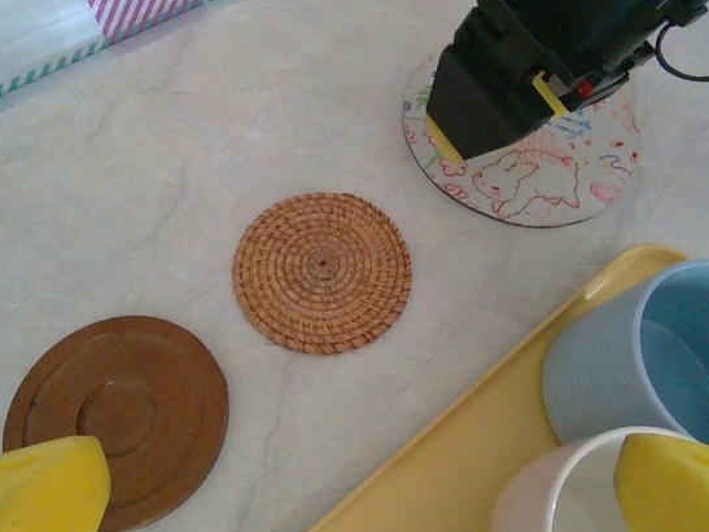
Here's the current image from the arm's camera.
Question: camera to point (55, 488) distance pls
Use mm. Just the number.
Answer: 78

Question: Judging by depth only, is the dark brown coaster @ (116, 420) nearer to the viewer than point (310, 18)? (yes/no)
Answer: yes

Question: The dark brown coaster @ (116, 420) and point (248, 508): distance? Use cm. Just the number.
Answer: 8.2

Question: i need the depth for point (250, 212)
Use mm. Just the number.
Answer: 326

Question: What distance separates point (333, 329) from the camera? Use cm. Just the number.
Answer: 29.0

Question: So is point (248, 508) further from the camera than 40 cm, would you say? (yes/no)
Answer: no

